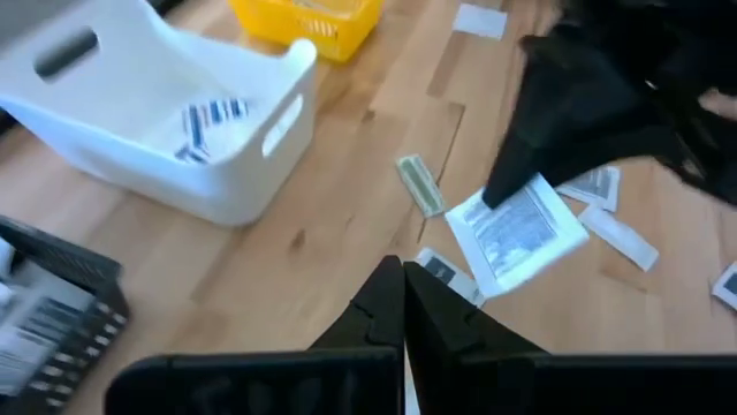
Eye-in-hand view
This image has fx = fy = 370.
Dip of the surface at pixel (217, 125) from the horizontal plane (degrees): 2
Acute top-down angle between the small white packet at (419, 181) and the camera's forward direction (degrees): 27
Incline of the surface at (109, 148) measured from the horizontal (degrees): 85
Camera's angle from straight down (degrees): 34
